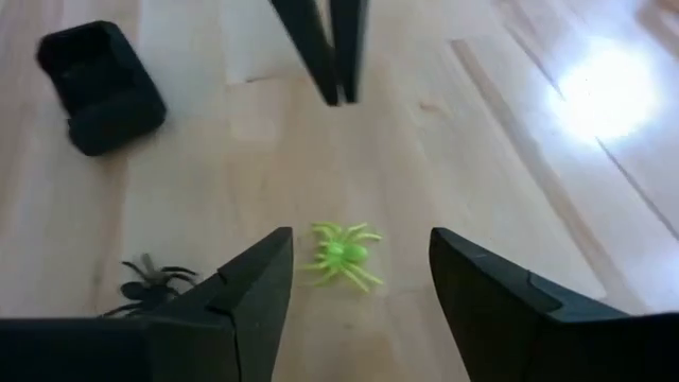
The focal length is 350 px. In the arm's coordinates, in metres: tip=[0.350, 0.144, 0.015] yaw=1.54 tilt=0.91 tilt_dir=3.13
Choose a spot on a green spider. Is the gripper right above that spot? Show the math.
Green spider: pixel (343, 255)
Going straight down, the gripper lands at: (367, 274)
Gap right in the picture ≈ -0.009 m
Gap up in the picture ≈ 0.007 m
Picture right, in the arm's axes = (cos(yaw), sin(yaw)) = (cos(1.54), sin(1.54)) = (0.031, 1.000)
Picture up, in the arm's axes = (-sin(yaw), cos(yaw)) = (-1.000, 0.031)
Move = gap right × picture right + gap up × picture up = -0.009 × (0.031, 1.000) + 0.007 × (-1.000, 0.031) = (-0.007, -0.009) m
Goal = tip + move = (0.350, 0.144) + (-0.007, -0.009) = (0.343, 0.135) m
Length of the move = √((-0.007)² + (-0.009)²) = 0.011 m
Lined up (within 0.02 m)? 0.011 < 0.02, so yes
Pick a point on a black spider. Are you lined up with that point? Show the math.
Black spider: pixel (150, 292)
Going straight down, the gripper lands at: (367, 274)
Gap right in the picture ≈ -0.078 m
Gap up in the picture ≈ -0.008 m
Picture right, in the arm's axes = (cos(yaw), sin(yaw)) = (cos(1.54), sin(1.54)) = (0.031, 1.000)
Picture up, in the arm's axes = (-sin(yaw), cos(yaw)) = (-1.000, 0.031)
Move = gap right × picture right + gap up × picture up = -0.078 × (0.031, 1.000) + (-0.008) × (-1.000, 0.031) = (0.006, -0.078) m
Goal = tip + move = (0.350, 0.144) + (0.006, -0.078) = (0.356, 0.066) m
Length of the move = √(0.006² + (-0.078)²) = 0.078 m
Lined up (within 0.02 m)? 0.078 ≥ 0.02, so no
